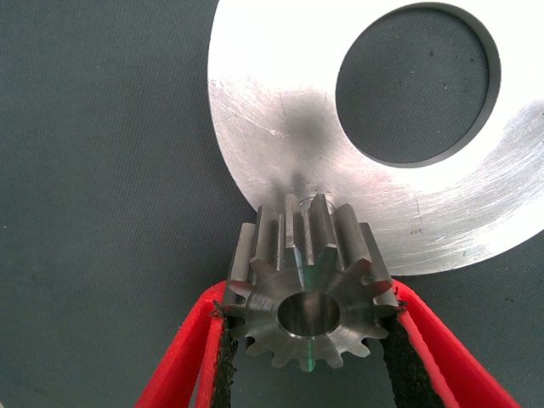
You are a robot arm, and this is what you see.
Give me the range from the camera to the silver-grey gear near column 310, row 293. [mm] Just the number.
81

Give me the range from the camera to the round plate near column 281, row 127. [mm] Just the number.
112

Give me the range from the camera to the surface at column 190, row 36. [mm] Just the number.
110

Give me the range from the camera to the surface at column 156, row 269. [mm] Just the number.
147

Give me the range from the camera to the surface at column 32, row 155. [mm] Just the number.
134

Give me the range from the camera to the surface at column 505, row 128. [mm] Just the number.
104

The surface at column 25, row 345 is how far from the silver-grey gear near column 310, row 293, in mm? Just the number.
178

Give the depth of the surface at column 124, row 21 relative to the camera. [mm] Just the number.
111

